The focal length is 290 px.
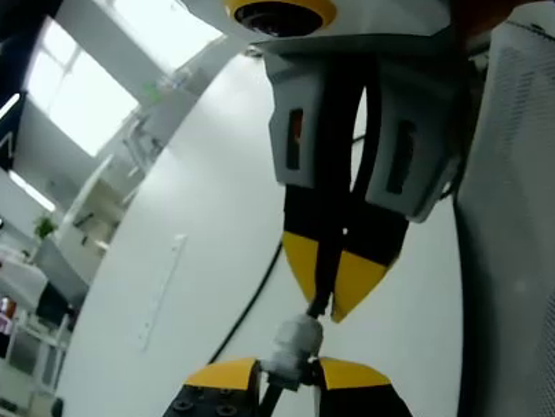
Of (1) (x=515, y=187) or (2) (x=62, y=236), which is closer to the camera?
(1) (x=515, y=187)

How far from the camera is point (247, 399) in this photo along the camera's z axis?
73mm

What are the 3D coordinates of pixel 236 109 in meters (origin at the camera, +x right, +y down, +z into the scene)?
(-0.156, -0.374, 1.045)

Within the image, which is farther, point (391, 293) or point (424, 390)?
point (391, 293)

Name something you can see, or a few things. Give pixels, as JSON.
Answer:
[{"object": "small white cable gland", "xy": [291, 343]}]

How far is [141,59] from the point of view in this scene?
2.33 meters

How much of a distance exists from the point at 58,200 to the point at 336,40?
574.1 centimetres

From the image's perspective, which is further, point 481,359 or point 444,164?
point 481,359

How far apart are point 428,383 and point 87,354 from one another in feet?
2.98

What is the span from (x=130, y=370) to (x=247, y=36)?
2.154 feet

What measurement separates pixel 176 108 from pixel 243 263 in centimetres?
135.9

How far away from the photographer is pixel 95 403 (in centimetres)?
50.5

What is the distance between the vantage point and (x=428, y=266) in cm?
29.8

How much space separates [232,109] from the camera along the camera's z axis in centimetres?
107.9

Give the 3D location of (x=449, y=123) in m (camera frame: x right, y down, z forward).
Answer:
(0.055, -0.029, 0.080)

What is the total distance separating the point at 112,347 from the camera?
0.60 metres

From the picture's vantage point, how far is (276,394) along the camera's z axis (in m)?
0.10

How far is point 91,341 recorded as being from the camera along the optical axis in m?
0.70
